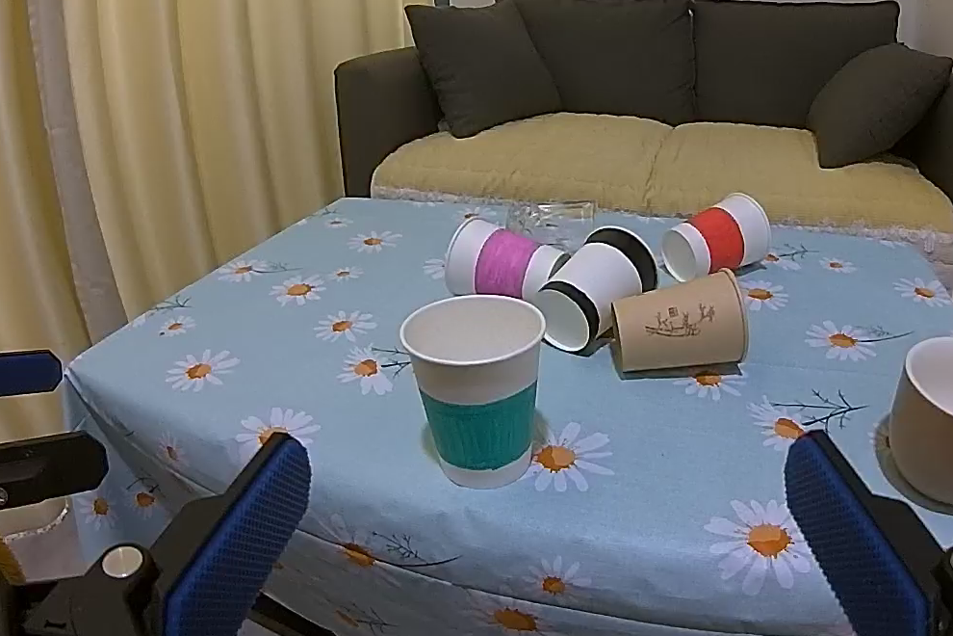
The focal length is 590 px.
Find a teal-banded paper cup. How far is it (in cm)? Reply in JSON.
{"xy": [472, 348], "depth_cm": 30.2}
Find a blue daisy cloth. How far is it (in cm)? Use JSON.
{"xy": [643, 587], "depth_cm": 26.9}
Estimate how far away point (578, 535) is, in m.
0.285
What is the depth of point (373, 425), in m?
0.370
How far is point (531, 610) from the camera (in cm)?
29.9
